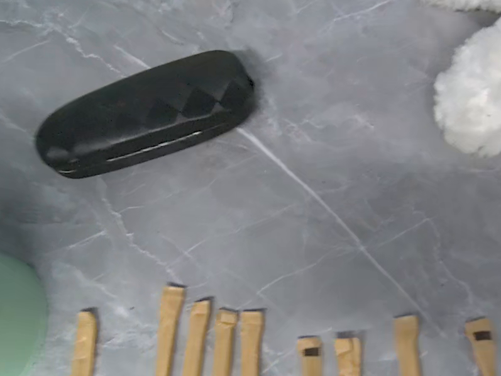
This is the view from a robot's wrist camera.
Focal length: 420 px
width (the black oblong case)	6 centimetres
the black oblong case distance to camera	30 centimetres
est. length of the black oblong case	16 centimetres
